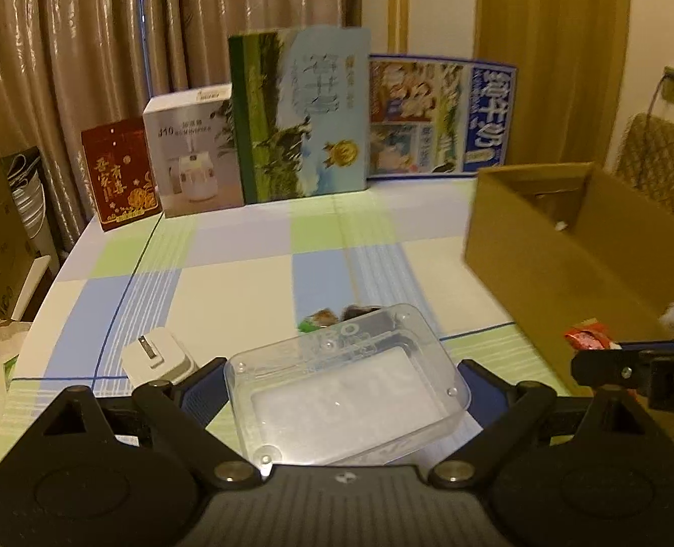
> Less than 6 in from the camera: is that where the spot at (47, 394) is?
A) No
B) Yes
A
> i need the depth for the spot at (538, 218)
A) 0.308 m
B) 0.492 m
A
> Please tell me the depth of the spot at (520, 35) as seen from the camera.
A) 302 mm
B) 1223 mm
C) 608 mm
C
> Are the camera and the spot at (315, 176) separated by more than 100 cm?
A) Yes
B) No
B
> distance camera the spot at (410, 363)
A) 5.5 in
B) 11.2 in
A
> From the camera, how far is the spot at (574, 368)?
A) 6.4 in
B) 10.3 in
A
